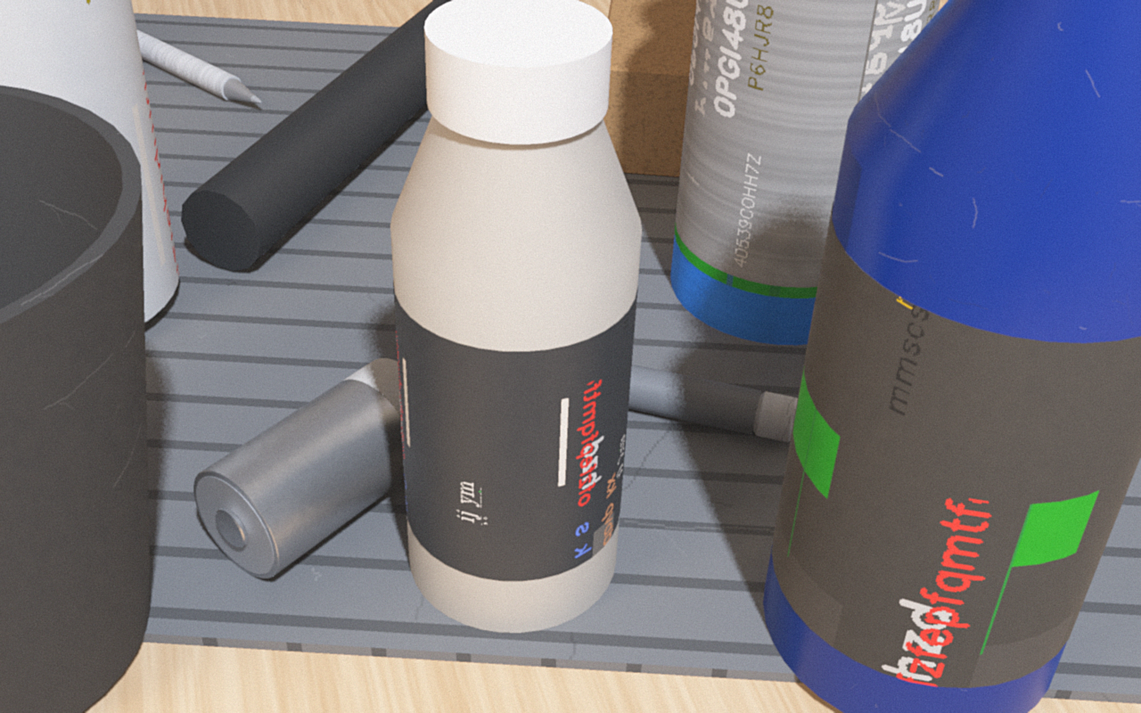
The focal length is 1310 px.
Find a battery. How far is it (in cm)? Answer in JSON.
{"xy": [306, 472], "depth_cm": 26.7}
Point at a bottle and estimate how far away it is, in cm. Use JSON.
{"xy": [514, 316], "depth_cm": 21.8}
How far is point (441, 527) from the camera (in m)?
0.253
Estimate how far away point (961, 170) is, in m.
0.187
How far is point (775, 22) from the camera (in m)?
0.296
